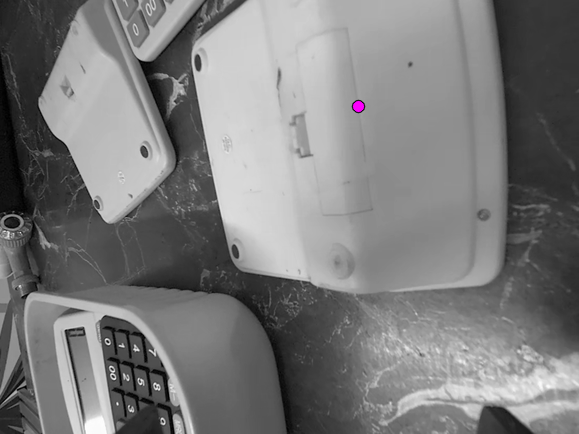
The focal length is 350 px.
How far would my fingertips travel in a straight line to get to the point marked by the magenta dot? 0.090 m.
